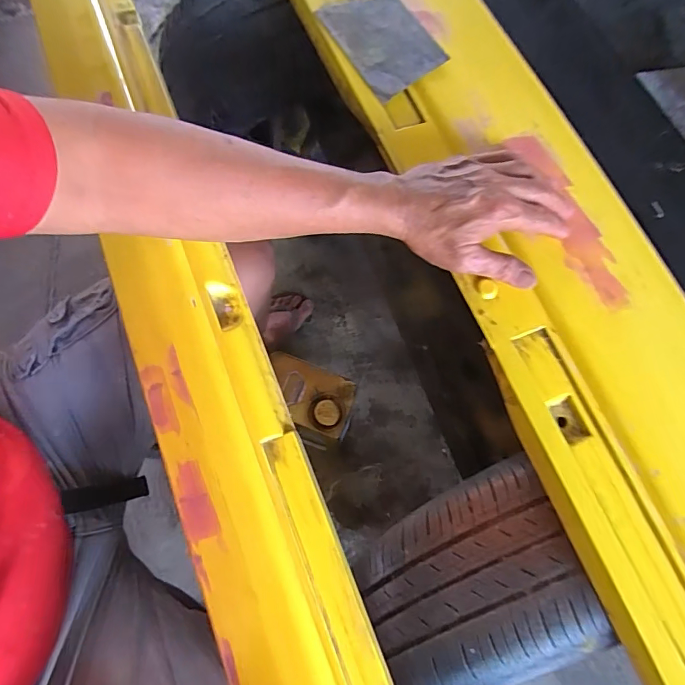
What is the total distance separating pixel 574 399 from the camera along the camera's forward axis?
1.259 ft

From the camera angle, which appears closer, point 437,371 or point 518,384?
point 518,384

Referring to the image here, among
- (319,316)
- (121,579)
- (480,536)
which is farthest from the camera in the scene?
(319,316)

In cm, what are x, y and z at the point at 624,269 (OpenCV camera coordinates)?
(27.7, -7.3, 43.8)

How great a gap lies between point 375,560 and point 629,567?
0.745ft

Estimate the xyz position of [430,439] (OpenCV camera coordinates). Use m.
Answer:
(0.196, 0.215, 0.993)

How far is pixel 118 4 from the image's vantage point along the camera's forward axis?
487 millimetres

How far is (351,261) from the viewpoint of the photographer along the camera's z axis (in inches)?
44.02

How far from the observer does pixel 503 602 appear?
14.73 inches

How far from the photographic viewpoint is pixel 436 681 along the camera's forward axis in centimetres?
39.1

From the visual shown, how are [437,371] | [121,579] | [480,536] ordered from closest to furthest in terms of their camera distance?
1. [480,536]
2. [121,579]
3. [437,371]

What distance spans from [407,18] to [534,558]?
569mm

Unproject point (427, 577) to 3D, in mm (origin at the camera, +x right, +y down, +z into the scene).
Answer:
(79, 219, 416)

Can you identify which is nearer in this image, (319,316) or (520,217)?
(520,217)

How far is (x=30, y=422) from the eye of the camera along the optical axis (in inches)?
17.61

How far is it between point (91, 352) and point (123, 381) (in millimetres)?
48

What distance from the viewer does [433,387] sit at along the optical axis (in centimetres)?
57.2

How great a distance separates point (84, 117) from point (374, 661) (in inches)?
16.45

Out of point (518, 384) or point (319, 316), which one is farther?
point (319, 316)

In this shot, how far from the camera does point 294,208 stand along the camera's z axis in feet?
1.136

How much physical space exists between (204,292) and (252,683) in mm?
291

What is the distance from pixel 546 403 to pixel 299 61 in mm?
543

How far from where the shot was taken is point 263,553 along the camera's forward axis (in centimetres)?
31.8
